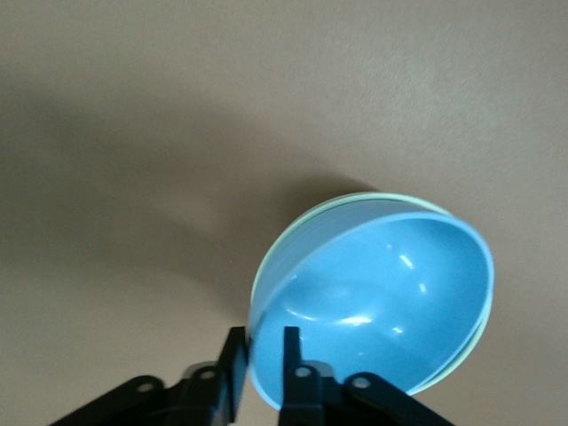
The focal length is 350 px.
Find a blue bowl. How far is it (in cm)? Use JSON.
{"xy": [382, 277], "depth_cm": 21.3}
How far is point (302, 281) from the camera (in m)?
0.215
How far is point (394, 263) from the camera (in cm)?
21.0
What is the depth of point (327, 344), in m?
0.209
